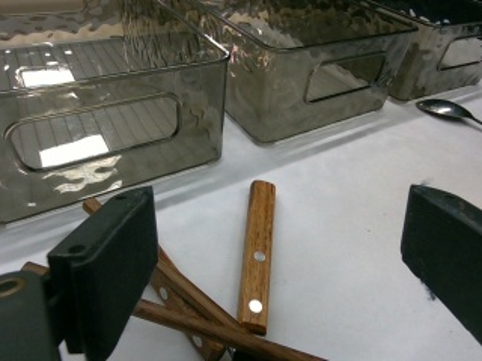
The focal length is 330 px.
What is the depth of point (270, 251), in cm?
16.9
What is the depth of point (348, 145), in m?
0.271
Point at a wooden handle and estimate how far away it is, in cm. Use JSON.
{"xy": [258, 244], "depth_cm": 17.2}
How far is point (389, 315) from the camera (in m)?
0.163
